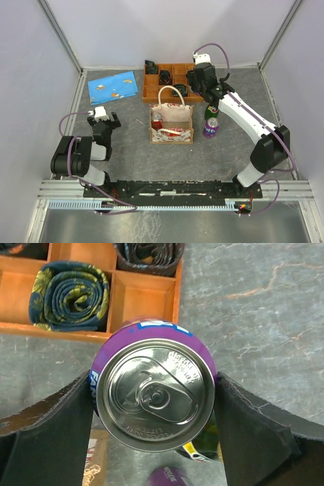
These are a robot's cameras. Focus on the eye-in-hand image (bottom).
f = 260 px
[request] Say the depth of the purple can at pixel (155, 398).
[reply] 123 mm.
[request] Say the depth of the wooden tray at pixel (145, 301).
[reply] 380 mm.
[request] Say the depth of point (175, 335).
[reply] 123 mm.
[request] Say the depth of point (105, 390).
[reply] 122 mm.
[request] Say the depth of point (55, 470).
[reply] 86 mm.
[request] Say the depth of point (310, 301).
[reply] 432 mm.
